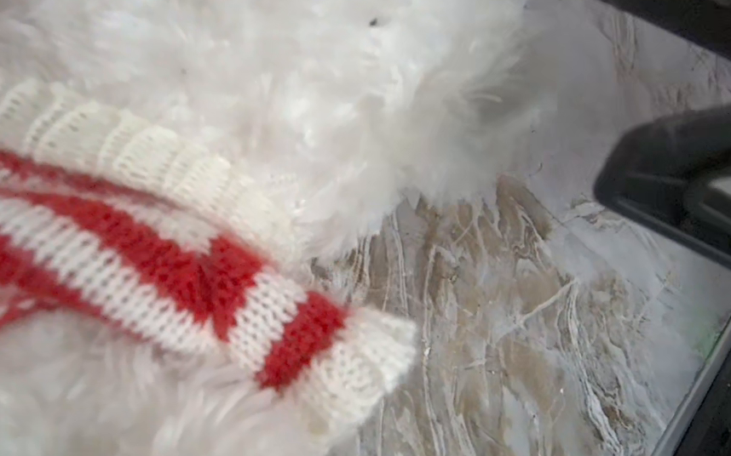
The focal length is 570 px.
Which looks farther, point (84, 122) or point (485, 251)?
point (485, 251)

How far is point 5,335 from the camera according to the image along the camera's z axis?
0.253 ft

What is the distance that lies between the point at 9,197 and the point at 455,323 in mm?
229

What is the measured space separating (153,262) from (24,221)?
0.065 feet

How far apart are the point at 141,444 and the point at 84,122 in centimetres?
5.1

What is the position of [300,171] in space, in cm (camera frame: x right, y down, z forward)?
(-1.4, -1.0, 12.0)

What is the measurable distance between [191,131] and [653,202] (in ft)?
0.267

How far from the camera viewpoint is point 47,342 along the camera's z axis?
0.079 meters

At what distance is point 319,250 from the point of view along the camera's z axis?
0.425 ft

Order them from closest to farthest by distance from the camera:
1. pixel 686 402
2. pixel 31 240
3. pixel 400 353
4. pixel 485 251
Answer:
pixel 31 240
pixel 400 353
pixel 485 251
pixel 686 402

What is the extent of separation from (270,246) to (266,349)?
0.95 inches

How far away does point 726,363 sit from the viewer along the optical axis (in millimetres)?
418

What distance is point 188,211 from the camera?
0.099 meters

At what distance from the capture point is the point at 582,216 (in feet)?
1.233

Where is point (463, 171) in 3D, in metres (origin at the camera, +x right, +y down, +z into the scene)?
(0.022, -0.012, 0.146)

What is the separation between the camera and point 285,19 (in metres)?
0.116

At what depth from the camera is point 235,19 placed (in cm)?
11.1

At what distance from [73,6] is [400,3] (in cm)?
6.6

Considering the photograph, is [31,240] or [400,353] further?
[400,353]

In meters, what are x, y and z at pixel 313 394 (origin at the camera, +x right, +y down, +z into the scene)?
(-0.009, 0.026, 0.094)

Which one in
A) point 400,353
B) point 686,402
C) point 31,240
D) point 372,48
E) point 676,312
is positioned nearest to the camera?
point 31,240

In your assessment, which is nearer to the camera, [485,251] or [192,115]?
[192,115]

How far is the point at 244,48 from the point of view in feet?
0.368
